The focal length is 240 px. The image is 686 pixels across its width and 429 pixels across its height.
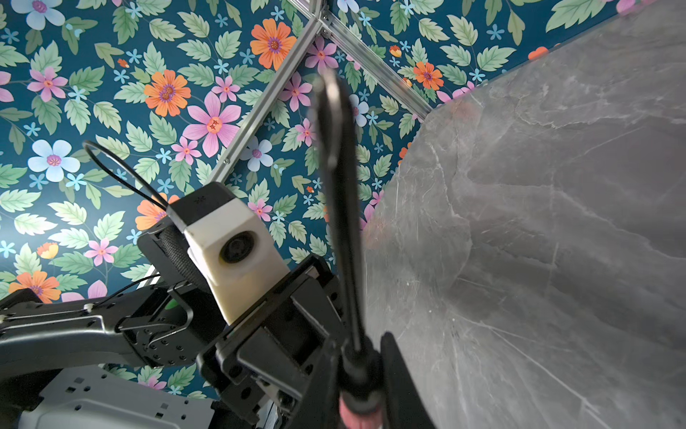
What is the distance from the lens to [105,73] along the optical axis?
57.1 cm

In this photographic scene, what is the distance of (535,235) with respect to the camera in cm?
24.6

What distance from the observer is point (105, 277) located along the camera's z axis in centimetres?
62.8

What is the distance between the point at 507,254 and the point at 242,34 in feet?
2.465

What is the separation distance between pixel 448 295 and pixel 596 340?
144 mm

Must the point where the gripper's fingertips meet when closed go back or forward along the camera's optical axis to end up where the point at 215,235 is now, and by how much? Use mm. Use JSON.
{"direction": "forward", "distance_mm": 34}

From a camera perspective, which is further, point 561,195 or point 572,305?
point 561,195

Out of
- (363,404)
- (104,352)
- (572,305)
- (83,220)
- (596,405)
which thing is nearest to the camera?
(363,404)

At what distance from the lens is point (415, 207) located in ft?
1.603

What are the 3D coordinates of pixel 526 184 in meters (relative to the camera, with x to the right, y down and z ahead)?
(0.201, -0.025, 0.287)

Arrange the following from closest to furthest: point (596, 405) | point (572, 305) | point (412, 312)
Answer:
point (596, 405) < point (572, 305) < point (412, 312)

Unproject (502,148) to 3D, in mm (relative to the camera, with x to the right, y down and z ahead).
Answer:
(214, -81, 355)

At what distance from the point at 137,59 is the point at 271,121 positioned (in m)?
0.325

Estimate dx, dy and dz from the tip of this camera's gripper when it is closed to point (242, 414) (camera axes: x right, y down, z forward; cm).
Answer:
(-6.6, 6.2, 4.5)

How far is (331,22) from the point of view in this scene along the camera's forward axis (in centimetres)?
65.0

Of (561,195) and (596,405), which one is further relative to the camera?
(561,195)

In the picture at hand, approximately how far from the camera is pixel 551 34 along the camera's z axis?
37.8cm

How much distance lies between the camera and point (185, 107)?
0.620m

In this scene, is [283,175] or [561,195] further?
[283,175]

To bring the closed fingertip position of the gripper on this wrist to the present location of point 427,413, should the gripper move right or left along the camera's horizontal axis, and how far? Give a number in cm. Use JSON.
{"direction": "right", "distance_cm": 1.8}

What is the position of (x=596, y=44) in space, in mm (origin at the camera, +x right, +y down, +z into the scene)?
(300, -192, 301)

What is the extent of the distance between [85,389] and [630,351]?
1.882 ft

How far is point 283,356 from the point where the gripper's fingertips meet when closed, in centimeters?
6.4

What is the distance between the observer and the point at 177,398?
34.6 cm

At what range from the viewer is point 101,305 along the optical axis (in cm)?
25.3

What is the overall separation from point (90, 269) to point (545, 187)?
97.4 cm

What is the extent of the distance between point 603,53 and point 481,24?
207 millimetres
